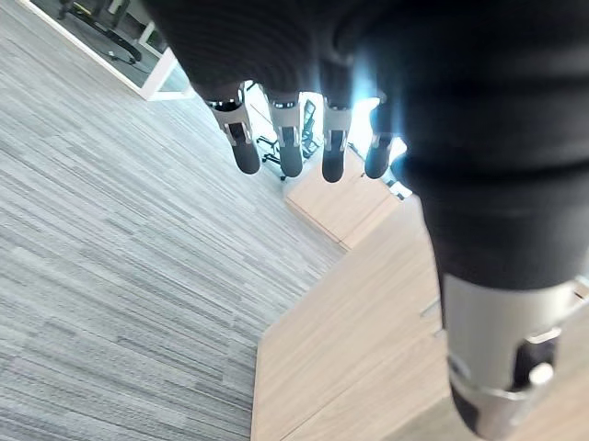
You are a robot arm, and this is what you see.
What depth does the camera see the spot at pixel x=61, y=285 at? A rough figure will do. Approx. 69 cm.
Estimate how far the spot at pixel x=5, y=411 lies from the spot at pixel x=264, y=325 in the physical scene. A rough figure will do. Approx. 73 cm.
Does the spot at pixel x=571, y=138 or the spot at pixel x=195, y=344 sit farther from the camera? The spot at pixel x=195, y=344.
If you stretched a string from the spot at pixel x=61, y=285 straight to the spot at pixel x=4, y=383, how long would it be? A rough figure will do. Approx. 26 cm.
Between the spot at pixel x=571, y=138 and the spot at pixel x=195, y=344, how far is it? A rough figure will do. Approx. 92 cm.
